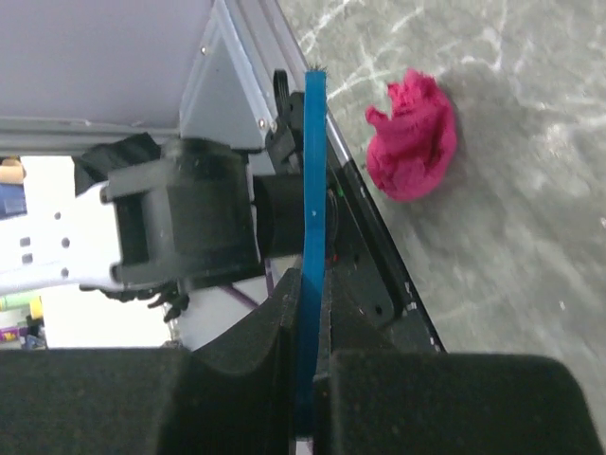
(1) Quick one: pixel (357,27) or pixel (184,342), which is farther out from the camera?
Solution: pixel (184,342)
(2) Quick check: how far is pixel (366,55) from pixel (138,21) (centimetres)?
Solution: 29.8
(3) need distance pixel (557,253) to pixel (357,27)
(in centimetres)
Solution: 20.2
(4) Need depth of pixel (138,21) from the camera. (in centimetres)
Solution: 45.3
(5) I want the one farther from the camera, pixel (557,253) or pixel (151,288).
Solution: pixel (151,288)
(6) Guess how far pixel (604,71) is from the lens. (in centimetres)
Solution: 16.5
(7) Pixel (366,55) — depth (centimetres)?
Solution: 28.3
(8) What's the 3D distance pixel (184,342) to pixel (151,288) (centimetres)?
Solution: 50.1
